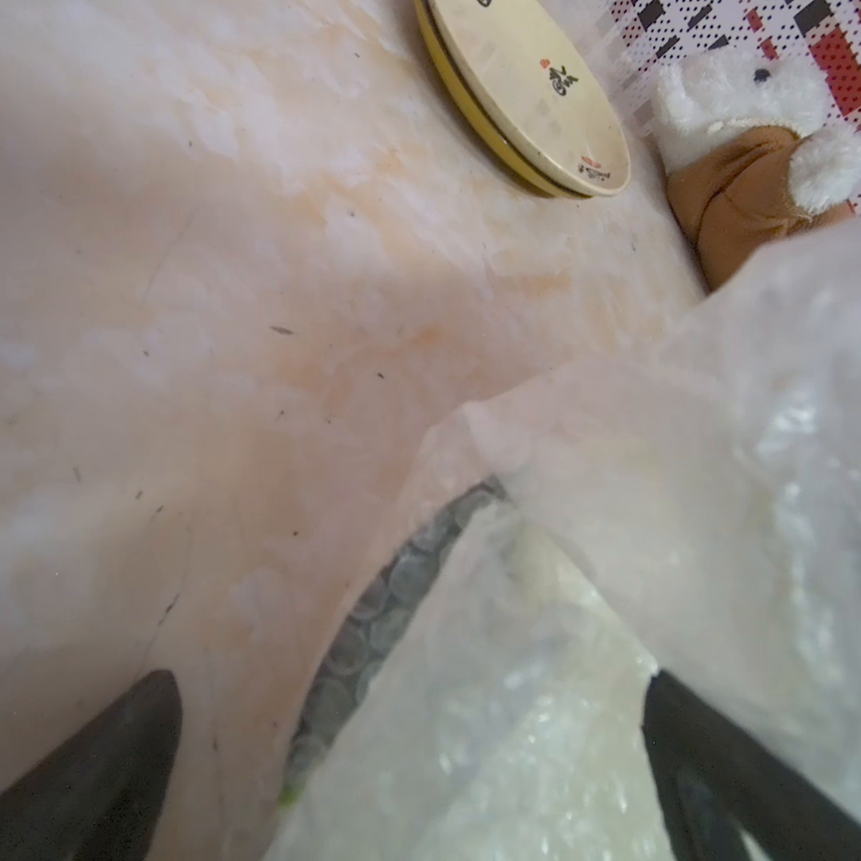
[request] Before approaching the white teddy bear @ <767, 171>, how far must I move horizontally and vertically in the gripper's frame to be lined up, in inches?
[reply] right by 9.9 in; up by 3.3 in
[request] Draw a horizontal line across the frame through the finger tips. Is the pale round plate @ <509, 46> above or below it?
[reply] above
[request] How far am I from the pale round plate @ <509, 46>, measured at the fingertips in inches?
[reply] 11.5 in
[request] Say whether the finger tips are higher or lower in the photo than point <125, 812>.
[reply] higher
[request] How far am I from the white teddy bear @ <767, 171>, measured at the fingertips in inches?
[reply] 16.2 in
